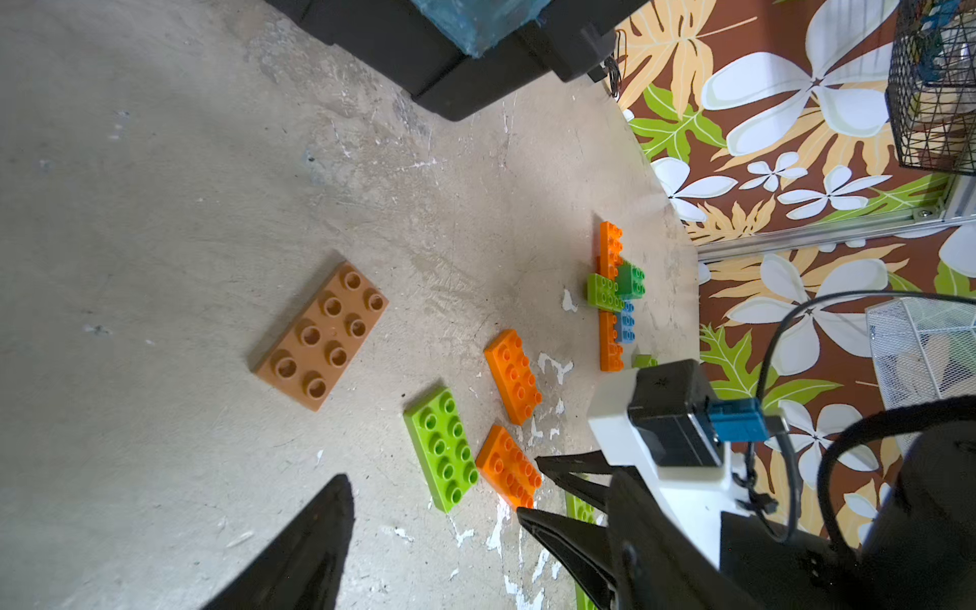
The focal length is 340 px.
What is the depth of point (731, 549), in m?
0.16
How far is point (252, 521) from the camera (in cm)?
14.5
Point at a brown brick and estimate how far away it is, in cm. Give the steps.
Pixel: (323, 335)
Endpoints: (297, 315), (353, 356)
Span in pixels = sqrt((353 - 297)^2 + (356 - 315)^2) = 69 px
Real span ≈ 3.1 cm
Depth = focal length * real span / span in pixels = 340 * 3.1 / 69 = 15.3 cm
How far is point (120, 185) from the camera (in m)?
0.12
